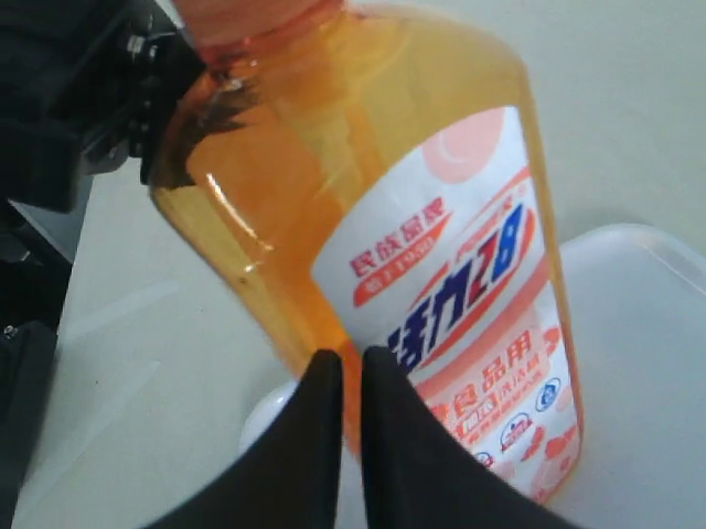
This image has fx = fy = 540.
Estimate, in the real 3D scene, the distance from the spot at [462, 311] to the bottle at [364, 198]. Answer in millimetres. Tell me briefly.
roughly 50 mm

Estimate, in the real 3D scene, the distance from the spot at [442, 153] to the spot at [698, 22]. Answer in millimetres. Tell me briefly.
roughly 423 mm

Estimate, in the real 3D scene, the distance from the spot at [627, 45] to the spot at [381, 457]. Answer in millimetres. Tell me briefly.
roughly 456 mm

Estimate, in the real 3D scene, the distance from the spot at [267, 74] to the spot at [360, 46]. Answer in millimetres. Tell me briefly.
roughly 20 mm

